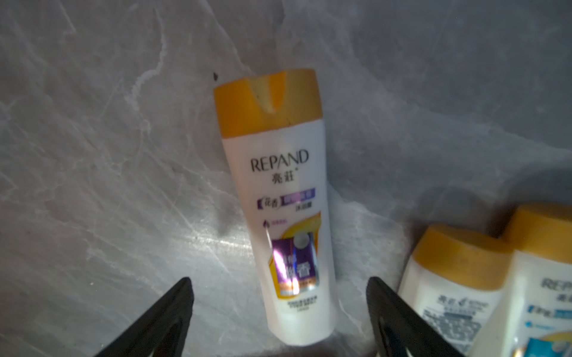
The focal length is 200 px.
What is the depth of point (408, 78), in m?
0.090
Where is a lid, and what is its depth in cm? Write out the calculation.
Position in the image: (273, 102)
Endpoints: (216, 111), (318, 92)
Size in pixels = √((318 - 216)² + (111 - 92)²) = 104 px
Physical size ≈ 4.0 cm
Distance from the camera = focal length × physical size / size in pixels = 200 × 4.0 / 104 = 7.7 cm
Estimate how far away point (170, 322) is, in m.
0.077
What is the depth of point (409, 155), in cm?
10.0
